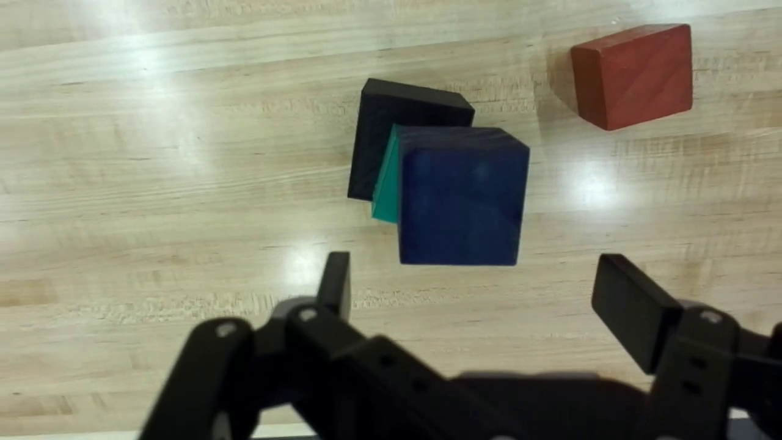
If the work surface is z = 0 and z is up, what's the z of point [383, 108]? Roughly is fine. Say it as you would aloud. Three inches
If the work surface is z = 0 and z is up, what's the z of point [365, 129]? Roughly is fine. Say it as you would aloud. Three inches
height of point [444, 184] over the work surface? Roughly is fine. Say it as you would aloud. Six inches
